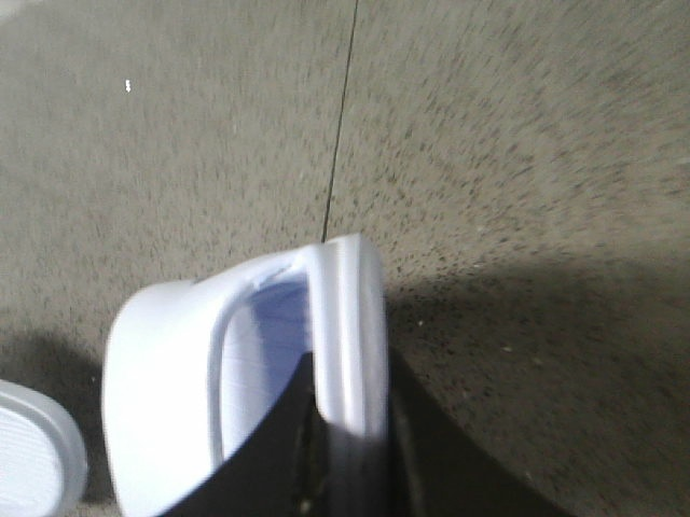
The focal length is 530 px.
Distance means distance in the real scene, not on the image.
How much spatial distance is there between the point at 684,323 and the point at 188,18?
1.512 feet

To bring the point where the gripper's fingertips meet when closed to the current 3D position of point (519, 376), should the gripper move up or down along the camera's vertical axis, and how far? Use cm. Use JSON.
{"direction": "down", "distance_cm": 2.6}

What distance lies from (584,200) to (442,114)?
0.10 meters

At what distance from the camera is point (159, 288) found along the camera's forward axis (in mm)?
267

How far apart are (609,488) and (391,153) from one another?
200mm

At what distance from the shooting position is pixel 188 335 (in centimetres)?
14.3

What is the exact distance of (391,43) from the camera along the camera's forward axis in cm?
34.6

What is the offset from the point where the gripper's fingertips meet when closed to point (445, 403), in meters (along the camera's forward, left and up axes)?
(0.133, -0.046, -0.042)

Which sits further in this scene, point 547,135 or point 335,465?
point 547,135

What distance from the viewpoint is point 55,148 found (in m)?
0.55

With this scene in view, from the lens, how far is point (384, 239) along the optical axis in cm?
29.9

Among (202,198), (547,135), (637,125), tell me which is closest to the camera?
(637,125)

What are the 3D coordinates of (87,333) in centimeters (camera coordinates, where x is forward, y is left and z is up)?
(41.3, 19.6, -6.7)

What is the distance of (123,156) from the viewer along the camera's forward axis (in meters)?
0.47

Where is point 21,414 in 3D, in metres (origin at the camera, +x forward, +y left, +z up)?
(0.328, 0.197, -0.103)

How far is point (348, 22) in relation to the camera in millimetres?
374

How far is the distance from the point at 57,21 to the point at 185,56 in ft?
0.96

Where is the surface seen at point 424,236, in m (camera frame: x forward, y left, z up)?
(0.286, -0.044, 0.005)

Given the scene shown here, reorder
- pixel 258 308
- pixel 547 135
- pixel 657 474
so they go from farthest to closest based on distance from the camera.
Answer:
pixel 547 135
pixel 657 474
pixel 258 308

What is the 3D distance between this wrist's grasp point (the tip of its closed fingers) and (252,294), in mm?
37

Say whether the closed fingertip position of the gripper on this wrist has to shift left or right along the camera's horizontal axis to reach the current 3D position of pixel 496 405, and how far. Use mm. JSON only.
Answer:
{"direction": "right", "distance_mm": 66}

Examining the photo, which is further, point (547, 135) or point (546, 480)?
point (547, 135)

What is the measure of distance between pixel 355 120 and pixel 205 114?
15.0 cm

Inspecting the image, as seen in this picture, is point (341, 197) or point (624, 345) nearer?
point (624, 345)

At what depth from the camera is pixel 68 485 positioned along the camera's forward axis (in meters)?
0.32

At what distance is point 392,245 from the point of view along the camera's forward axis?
0.967 ft

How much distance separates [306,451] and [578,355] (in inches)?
7.26
